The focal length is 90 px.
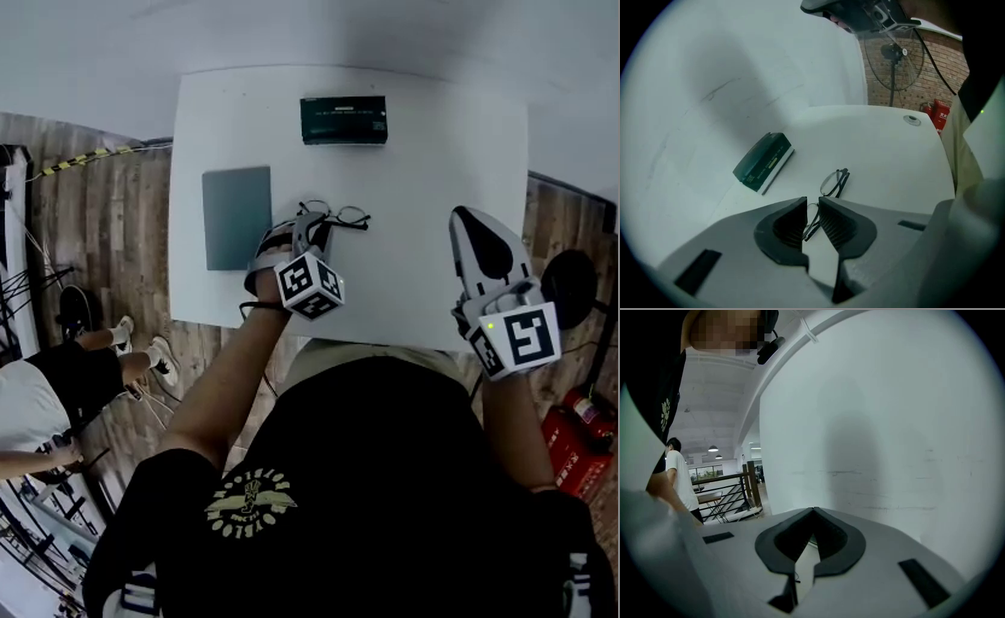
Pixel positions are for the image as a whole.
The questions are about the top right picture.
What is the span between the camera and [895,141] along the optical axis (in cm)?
19.2

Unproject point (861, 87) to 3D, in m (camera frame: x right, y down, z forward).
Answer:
(0.722, -0.995, 1.099)

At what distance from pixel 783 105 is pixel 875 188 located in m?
0.462

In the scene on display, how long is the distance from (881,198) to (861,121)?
25.0cm

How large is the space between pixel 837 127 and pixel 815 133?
81 mm

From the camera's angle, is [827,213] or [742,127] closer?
[827,213]

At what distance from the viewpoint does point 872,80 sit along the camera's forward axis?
889mm

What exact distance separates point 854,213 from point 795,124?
411 millimetres

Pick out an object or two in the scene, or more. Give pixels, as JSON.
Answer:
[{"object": "glasses", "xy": [843, 181]}, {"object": "fan", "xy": [894, 57]}]

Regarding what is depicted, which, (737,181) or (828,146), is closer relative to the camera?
(828,146)

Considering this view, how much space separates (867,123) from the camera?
10.54 inches

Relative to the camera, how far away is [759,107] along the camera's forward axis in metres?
0.309

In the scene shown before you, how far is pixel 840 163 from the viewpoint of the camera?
0.674 feet

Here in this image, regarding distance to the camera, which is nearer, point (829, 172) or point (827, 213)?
point (827, 213)

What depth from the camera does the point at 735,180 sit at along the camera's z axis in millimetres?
284

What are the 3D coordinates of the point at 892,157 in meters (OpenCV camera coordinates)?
(0.184, 0.009, 0.170)

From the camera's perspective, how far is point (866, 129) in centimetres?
25.1

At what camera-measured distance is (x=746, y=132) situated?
295mm
